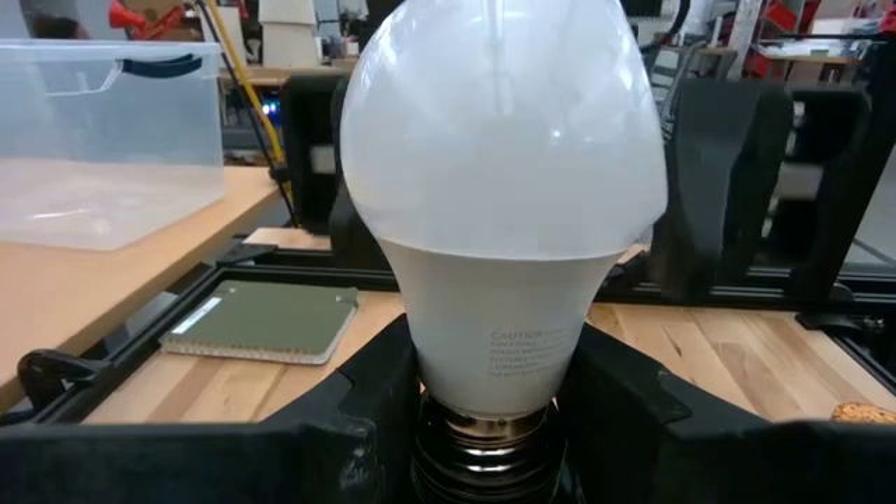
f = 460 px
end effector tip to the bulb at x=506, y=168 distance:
5.8 cm
